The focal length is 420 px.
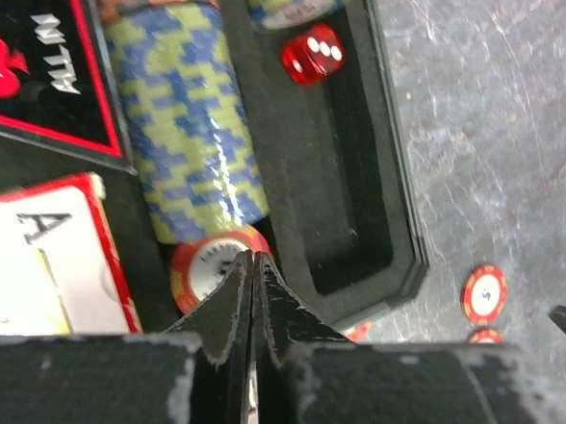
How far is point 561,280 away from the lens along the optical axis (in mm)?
323

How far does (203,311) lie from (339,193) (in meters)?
0.111

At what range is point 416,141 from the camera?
0.249m

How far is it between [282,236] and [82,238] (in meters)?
0.068

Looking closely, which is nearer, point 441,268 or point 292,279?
point 292,279

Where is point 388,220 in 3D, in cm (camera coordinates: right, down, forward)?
(4.3, 0.4, 17.6)

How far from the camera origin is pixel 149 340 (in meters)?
0.035

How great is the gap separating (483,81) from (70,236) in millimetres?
259

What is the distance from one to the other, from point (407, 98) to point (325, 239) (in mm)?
109

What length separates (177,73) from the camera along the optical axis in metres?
0.116

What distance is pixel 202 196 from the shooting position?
0.399ft

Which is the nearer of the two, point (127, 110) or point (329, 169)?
point (127, 110)

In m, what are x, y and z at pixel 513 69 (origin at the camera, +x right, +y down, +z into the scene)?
(0.151, -0.093, 0.280)

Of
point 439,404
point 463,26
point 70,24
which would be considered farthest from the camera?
point 463,26

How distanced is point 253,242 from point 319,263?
0.145 ft

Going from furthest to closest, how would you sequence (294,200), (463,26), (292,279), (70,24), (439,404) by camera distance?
1. (463,26)
2. (294,200)
3. (292,279)
4. (70,24)
5. (439,404)

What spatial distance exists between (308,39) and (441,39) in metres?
0.130

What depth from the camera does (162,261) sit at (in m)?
0.136

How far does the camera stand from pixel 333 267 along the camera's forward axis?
18.5 cm

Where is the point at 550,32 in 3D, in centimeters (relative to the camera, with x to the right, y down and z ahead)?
(18.2, -12.3, 29.2)

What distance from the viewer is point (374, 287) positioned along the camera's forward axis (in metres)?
0.174

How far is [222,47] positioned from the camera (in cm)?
12.6

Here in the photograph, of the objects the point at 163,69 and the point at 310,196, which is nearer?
the point at 163,69
